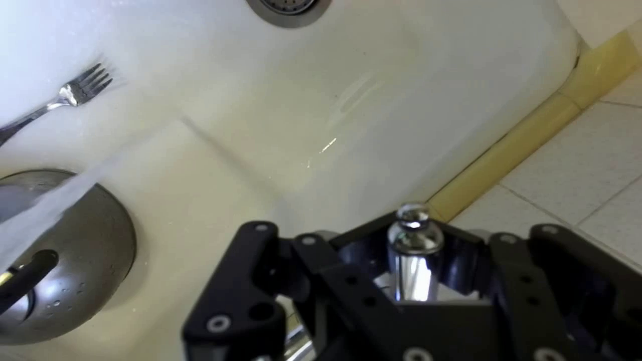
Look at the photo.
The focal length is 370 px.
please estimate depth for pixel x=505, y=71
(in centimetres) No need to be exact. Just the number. 36
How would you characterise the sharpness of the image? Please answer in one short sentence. The image is somewhat soft, with slight blur in places.
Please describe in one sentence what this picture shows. The picture shows a white sink containing a fork and a rounded metal vessel, with a stream of water on the left, a black gripper and a shiny metal fitting in the foreground, and pale tiles to the right.
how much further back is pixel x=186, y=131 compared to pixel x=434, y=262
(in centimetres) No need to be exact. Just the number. 35
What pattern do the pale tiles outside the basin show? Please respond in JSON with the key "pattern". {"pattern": "a grid of straight joint lines"}
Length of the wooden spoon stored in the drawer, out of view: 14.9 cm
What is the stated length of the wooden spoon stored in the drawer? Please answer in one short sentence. The wooden spoon is stated to be 14.9 cm long.
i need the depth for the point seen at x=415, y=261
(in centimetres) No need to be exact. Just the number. 10
